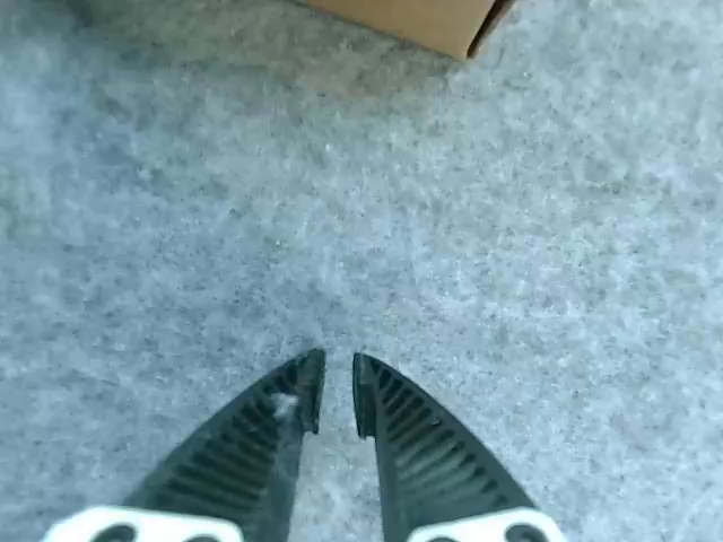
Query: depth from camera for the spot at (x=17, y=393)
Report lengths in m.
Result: 0.123 m
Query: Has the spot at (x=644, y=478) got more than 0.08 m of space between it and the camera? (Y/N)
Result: Y
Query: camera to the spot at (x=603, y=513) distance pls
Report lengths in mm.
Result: 137 mm
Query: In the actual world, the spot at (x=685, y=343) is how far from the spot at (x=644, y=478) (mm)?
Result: 39 mm
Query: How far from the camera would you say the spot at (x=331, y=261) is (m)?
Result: 0.135 m
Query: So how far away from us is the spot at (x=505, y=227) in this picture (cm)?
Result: 14.2 cm
